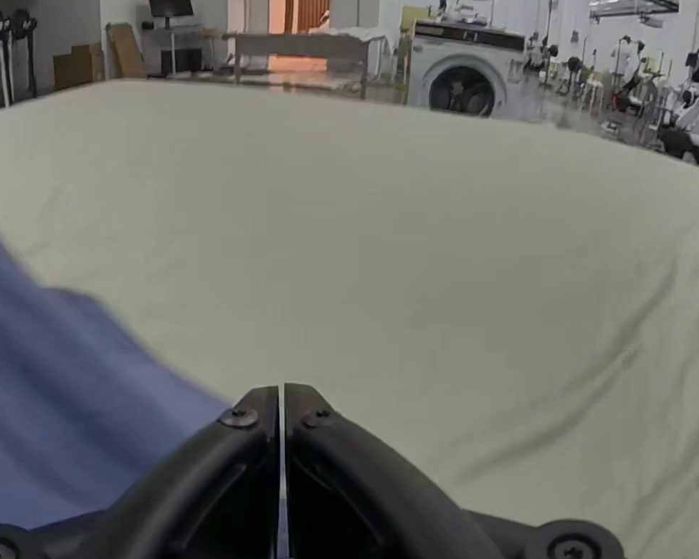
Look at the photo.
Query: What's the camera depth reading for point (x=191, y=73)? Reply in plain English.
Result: It's 209.5in away.
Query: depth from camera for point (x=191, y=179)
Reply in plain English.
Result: Estimated at 17.9in.
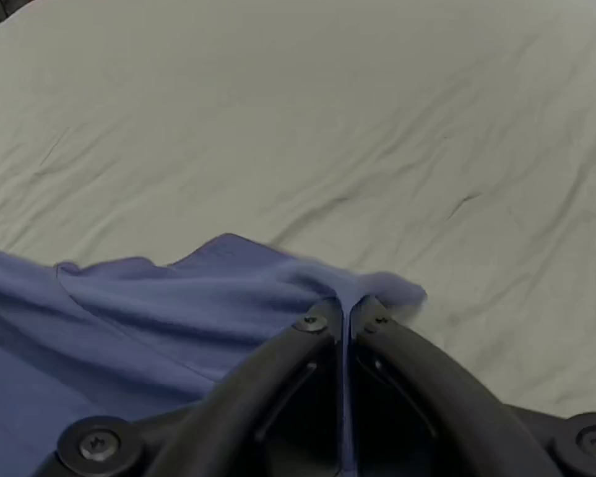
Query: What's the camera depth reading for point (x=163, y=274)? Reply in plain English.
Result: It's 11.6in away.
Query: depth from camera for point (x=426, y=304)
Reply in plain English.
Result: Estimated at 9.7in.
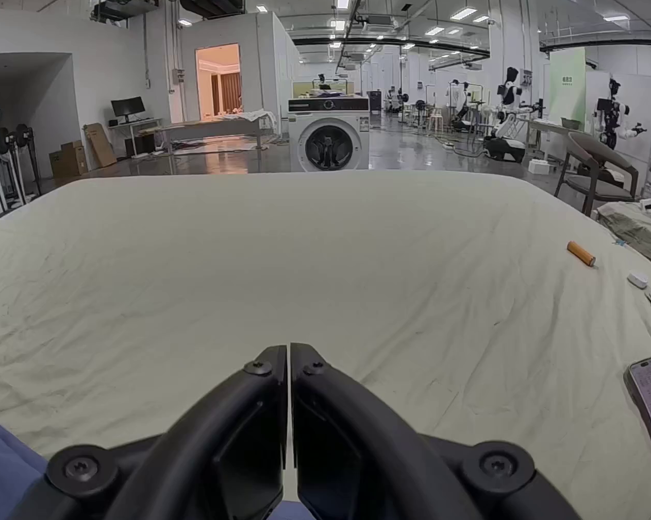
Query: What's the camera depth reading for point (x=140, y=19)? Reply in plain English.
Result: It's 162.3in away.
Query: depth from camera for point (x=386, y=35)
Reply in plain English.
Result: Estimated at 252.7in.
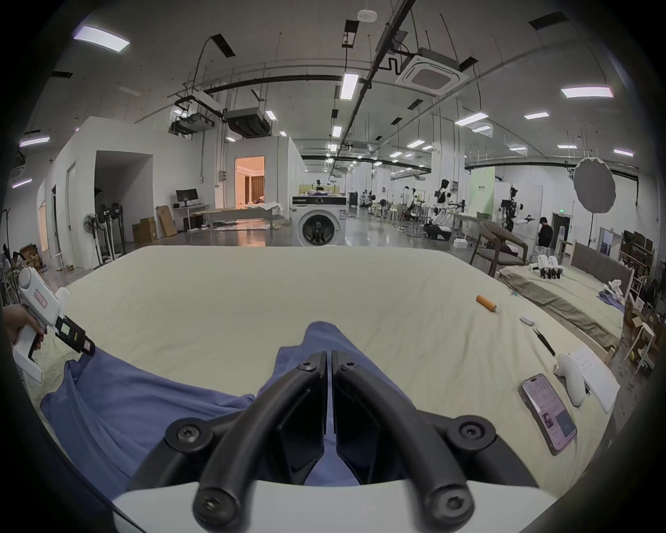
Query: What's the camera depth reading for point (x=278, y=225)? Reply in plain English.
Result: It's 214.6in away.
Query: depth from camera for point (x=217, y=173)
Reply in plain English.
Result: Estimated at 216.1in.
